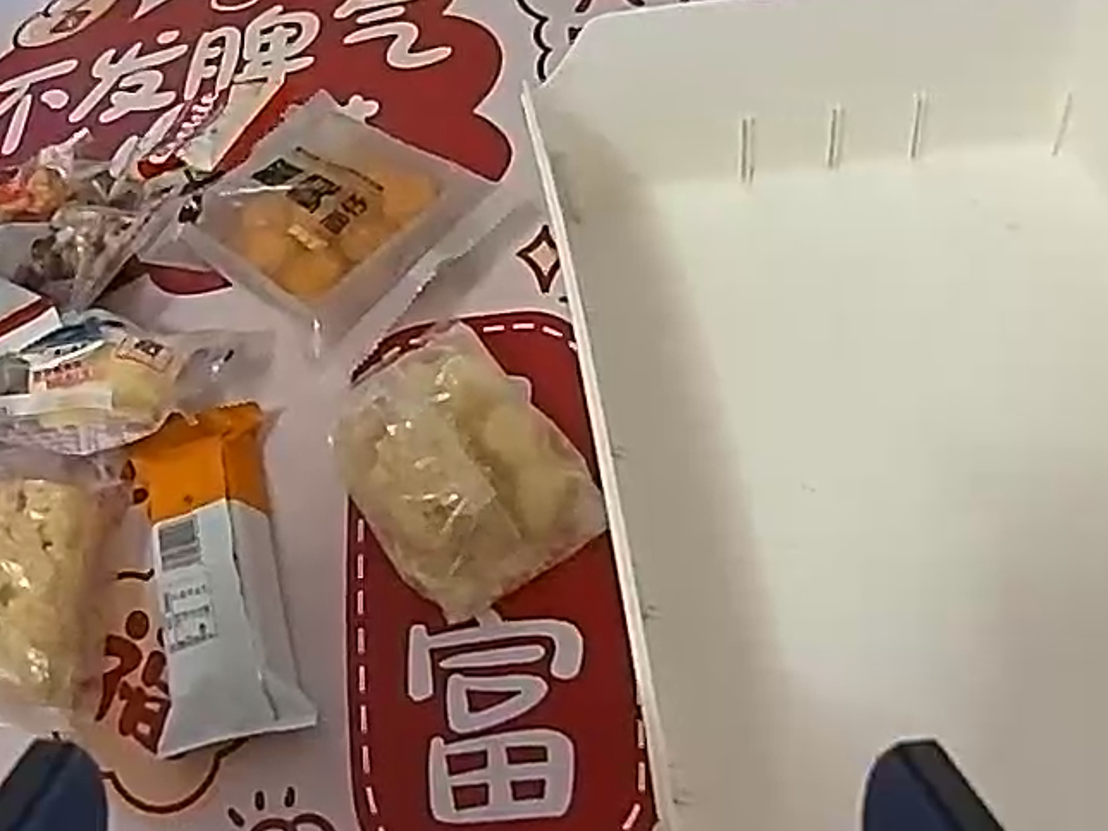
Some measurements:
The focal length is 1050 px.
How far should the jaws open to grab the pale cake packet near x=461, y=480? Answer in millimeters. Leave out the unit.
66
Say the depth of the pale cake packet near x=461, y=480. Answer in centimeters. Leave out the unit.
32.5
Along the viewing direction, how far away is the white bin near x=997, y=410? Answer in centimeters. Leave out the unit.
33.6
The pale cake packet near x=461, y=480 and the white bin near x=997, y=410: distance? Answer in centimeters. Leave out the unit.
18.8
